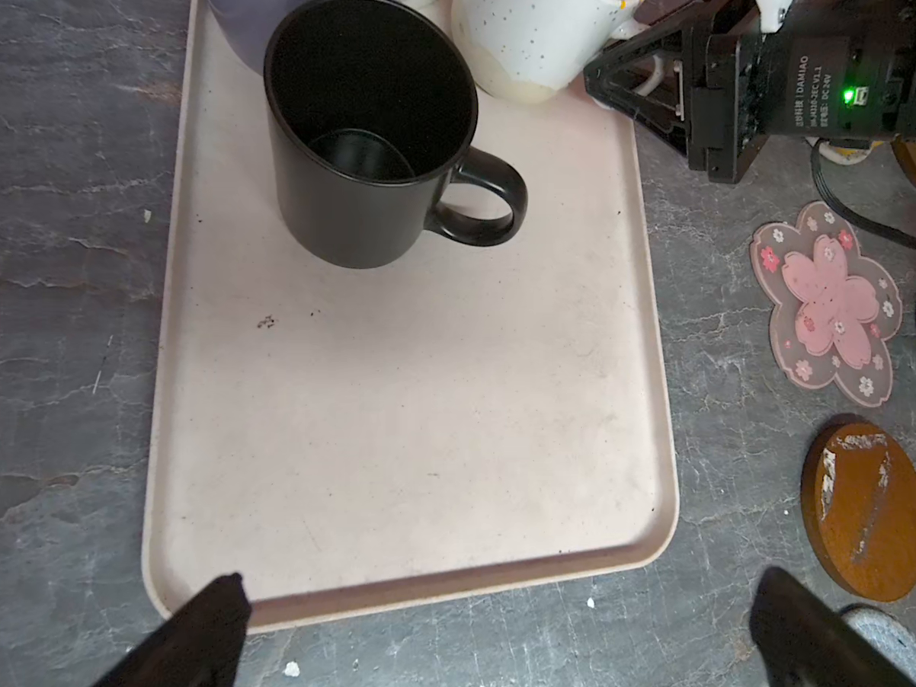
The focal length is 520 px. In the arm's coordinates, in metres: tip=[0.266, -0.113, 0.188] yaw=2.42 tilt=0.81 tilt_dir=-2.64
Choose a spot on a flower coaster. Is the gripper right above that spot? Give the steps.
Flower coaster: at (827, 305)
Going straight down, the gripper lands at: (372, 520)
Error right in the image ≈ 0.336 m
Error up in the image ≈ 0.136 m
Image right, in the arm's axes = (cos(yaw), sin(yaw)) = (cos(2.42), sin(2.42)) = (-0.751, 0.661)
Image up, in the arm's axes = (-sin(yaw), cos(yaw)) = (-0.661, -0.751)
Move = error right × image right + error up × image up = 0.336 × (-0.751, 0.661) + 0.136 × (-0.661, -0.751) = (-0.342, 0.120) m
Target = tip + move = (0.266, -0.113) + (-0.342, 0.120) = (-0.076, 0.007) m
Length of the move = √((-0.342)² + 0.120²) = 0.362 m
Lined up (within 0.02 m)? 0.362 ≥ 0.02, so no
